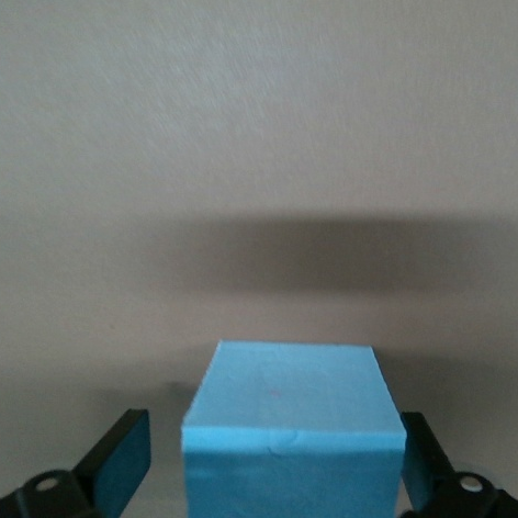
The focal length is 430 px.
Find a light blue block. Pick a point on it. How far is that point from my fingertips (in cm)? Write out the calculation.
Where the fingertips would meet: pixel (276, 420), depth: about 16.4 cm
Light blue block: pixel (293, 430), depth: about 11.4 cm
Ahead = object depth - fingertip depth = 11.4 - 16.4 = -5.0 cm
Right of the fingertips: about 0.8 cm
Down from the fingertips: about -1.6 cm
Distance = sqrt(ahead^2 + right^2 + down^2) = sqrt((-5.0)^2 + 0.8^2 + (-1.6)^2) = 5.3 cm
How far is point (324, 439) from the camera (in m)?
0.114
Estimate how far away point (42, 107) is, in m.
0.143
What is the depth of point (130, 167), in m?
0.148
